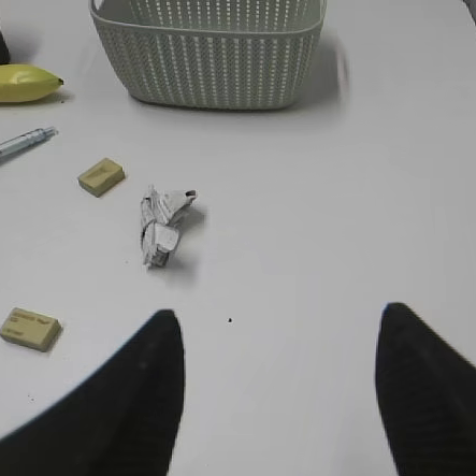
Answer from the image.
Q1. With 500 mm more along my pointing direction, would I still be short of the paper at (163, 226)? (yes/no)
A1. no

Q2. From the jaws, how far left or right is the paper at (163, 226)? (in mm) A rough figure will do.
A2. left: 83 mm

